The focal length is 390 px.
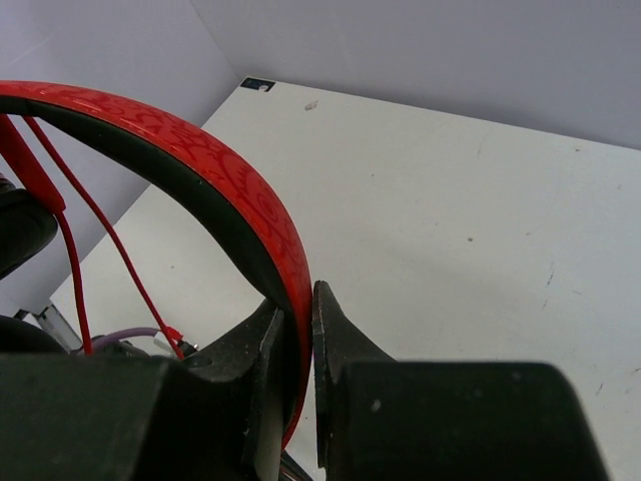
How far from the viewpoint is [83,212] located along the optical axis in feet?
2.824

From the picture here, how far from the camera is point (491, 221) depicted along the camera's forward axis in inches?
21.91

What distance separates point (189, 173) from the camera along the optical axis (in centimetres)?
10.3

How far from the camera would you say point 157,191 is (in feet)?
2.926

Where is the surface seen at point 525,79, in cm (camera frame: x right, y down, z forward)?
(29.3, -23.9, 55.7)

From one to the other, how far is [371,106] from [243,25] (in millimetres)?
338

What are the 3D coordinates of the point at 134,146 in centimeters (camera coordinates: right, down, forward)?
(-4.9, -2.6, 10.2)

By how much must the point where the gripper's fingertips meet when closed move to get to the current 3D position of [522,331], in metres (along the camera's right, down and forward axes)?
(0.249, 0.085, 0.320)

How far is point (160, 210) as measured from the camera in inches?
33.44

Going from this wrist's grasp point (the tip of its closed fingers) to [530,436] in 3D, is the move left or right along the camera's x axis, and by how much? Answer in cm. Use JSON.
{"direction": "right", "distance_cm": 2.3}

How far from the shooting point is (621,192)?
0.509 m

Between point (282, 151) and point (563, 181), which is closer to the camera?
point (563, 181)

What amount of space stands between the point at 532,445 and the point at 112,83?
96.5 cm

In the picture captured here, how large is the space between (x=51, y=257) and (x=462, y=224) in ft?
2.755

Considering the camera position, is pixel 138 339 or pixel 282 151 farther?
pixel 282 151

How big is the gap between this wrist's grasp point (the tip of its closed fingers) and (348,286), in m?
0.443

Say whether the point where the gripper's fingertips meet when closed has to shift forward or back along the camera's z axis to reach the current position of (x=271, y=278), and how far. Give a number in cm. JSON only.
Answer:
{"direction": "back", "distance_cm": 3.7}

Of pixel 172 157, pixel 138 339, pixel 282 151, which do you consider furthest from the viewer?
pixel 282 151

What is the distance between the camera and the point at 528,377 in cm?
3.4

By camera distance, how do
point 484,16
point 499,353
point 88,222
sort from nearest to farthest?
point 499,353
point 484,16
point 88,222

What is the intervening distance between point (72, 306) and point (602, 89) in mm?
975

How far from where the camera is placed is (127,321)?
0.718m

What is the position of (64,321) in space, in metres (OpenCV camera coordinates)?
(-0.522, 0.152, 0.790)

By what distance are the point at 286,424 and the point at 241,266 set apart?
52 millimetres

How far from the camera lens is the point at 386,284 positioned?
0.567m

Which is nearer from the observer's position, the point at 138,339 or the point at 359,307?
the point at 359,307

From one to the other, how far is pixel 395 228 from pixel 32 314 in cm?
79.0
